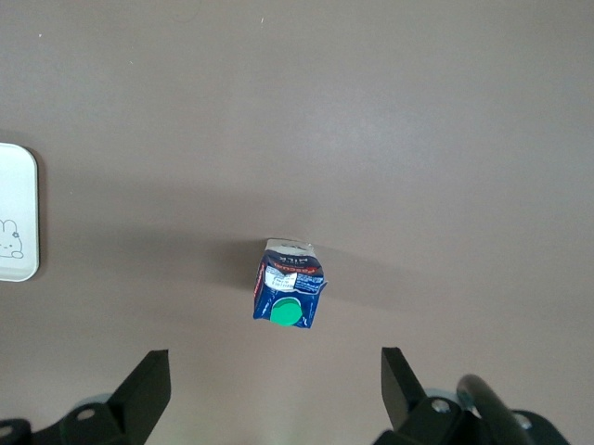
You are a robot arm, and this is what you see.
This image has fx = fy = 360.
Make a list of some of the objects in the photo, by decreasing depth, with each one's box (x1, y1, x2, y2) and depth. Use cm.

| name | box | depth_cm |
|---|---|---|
| white plastic tray | [0, 143, 39, 282] | 55.4 |
| blue milk carton | [253, 239, 326, 328] | 38.6 |

